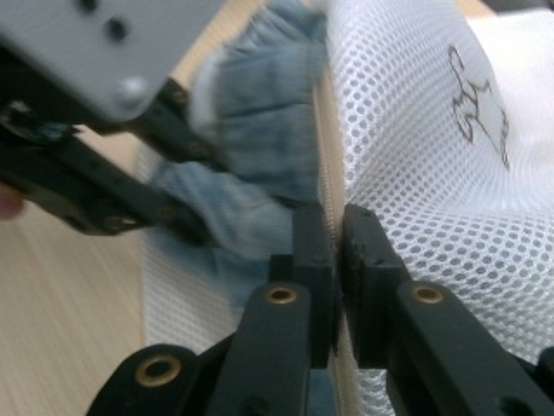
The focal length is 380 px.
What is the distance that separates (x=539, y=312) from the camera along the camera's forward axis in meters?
0.114

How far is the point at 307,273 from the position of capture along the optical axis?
0.079m

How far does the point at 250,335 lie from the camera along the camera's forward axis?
0.060 metres

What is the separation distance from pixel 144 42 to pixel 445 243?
0.109m

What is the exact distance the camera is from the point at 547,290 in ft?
0.380

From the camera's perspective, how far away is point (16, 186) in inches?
4.74

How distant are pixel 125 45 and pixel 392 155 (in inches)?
4.01

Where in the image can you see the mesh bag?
(483, 226)

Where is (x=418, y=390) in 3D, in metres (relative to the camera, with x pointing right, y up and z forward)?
(0.024, -0.032, 0.063)

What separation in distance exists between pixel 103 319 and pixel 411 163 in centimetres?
17.4

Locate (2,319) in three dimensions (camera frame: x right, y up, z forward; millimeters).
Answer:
(-141, -57, 198)

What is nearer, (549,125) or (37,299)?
(37,299)

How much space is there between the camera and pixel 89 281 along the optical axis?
210mm

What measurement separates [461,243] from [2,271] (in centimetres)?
22.8

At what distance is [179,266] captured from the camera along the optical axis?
210 millimetres

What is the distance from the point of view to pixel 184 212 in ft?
0.581

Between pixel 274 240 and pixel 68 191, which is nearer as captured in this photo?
pixel 68 191

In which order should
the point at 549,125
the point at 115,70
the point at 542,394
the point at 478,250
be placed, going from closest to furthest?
the point at 542,394 → the point at 115,70 → the point at 478,250 → the point at 549,125
